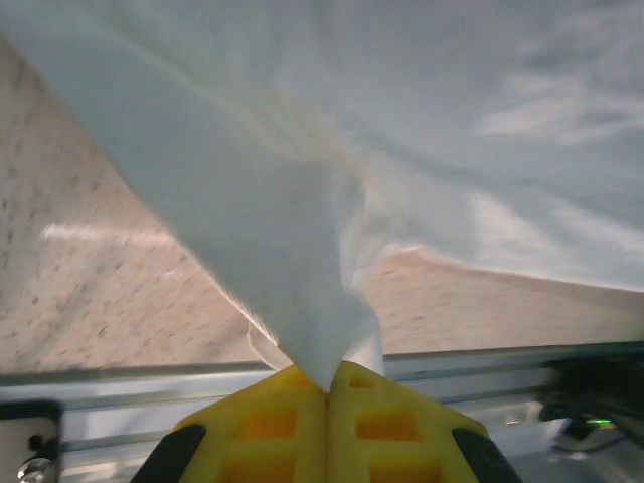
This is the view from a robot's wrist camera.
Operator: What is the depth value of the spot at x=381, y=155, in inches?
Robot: Approx. 8.6 in
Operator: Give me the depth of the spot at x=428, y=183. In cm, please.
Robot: Approx. 23.5 cm
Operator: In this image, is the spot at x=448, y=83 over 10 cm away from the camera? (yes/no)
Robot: Yes
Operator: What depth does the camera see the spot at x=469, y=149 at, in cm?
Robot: Approx. 23.8 cm
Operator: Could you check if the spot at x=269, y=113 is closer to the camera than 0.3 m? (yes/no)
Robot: Yes
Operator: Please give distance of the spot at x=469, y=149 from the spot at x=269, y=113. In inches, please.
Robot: Approx. 4.9 in
